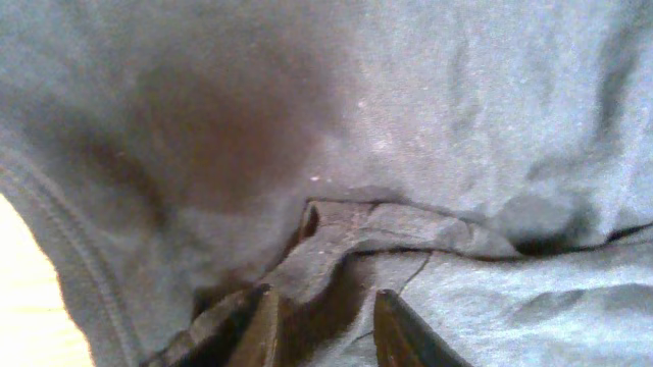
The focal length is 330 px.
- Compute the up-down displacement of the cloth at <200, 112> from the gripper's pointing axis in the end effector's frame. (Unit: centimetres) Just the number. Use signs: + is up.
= +4
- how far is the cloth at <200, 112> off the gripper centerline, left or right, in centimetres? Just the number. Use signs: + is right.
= -4
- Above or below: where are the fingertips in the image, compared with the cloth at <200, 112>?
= below
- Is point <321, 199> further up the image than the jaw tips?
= yes
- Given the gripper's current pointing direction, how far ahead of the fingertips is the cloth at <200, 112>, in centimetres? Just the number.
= 4
